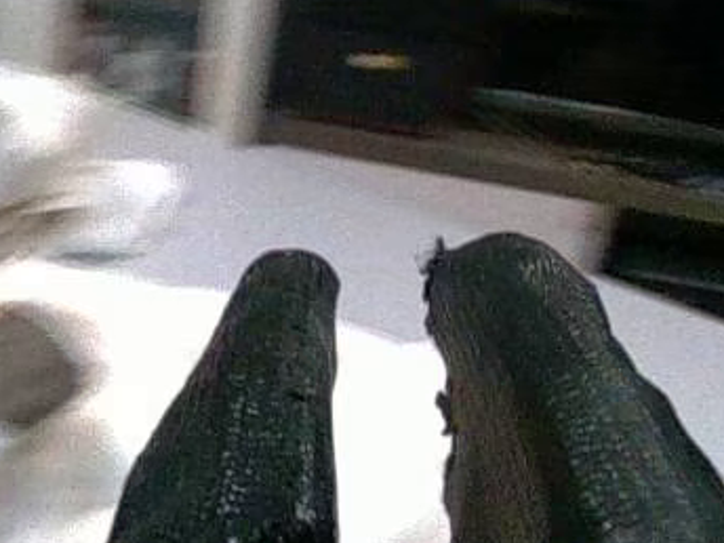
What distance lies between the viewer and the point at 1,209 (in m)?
0.424

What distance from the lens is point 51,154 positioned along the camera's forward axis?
432 millimetres

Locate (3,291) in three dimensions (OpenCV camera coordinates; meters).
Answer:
(-0.147, 0.008, 0.340)

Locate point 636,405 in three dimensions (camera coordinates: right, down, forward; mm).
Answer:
(22, 11, 70)

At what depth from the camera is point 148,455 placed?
0.228 ft

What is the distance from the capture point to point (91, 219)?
492 millimetres

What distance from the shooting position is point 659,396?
0.075 m

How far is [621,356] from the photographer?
8.0 centimetres

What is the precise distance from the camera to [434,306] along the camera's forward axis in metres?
0.097

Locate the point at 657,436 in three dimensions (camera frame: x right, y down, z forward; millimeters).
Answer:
(22, 12, 67)

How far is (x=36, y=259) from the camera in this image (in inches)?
18.34

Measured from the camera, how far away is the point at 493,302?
8.3 cm

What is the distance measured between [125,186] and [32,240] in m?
0.093
